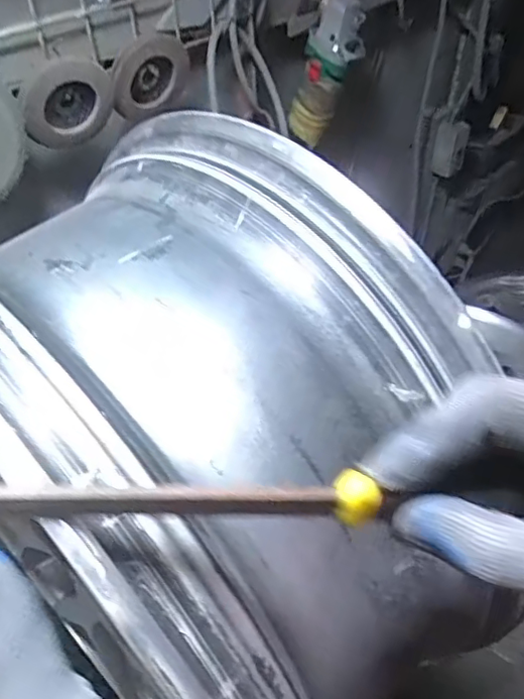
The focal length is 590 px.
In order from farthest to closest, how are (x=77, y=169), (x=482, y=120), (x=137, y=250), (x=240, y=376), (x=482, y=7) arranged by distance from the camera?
(x=482, y=120) > (x=482, y=7) > (x=77, y=169) > (x=137, y=250) > (x=240, y=376)

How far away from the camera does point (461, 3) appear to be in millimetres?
1001

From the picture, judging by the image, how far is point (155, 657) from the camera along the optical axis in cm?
20.5

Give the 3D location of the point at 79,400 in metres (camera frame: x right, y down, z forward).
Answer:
(-0.079, 0.023, 0.254)

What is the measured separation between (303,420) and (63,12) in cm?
48.3

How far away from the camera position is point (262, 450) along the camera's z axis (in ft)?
0.946

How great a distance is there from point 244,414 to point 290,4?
2.185 ft

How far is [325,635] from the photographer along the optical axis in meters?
0.299

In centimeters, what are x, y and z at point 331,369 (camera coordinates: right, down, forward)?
(3.7, 1.2, 31.6)

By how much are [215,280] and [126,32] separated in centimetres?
41.3

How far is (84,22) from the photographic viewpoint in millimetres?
593

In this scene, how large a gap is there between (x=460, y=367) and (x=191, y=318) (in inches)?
5.92

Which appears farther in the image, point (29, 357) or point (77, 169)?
point (77, 169)

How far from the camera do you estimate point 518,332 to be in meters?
1.055

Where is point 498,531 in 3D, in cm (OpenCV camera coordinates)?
(8.5, 6.5, 20.4)

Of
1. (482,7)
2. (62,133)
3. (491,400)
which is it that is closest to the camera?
(491,400)

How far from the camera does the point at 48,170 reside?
2.190 ft

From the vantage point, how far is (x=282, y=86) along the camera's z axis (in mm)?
863

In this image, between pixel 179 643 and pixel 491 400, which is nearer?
pixel 491 400

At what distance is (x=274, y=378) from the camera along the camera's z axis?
306 millimetres

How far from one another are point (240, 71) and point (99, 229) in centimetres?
43.5

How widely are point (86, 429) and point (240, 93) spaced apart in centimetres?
59.2

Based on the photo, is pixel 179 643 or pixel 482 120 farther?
pixel 482 120
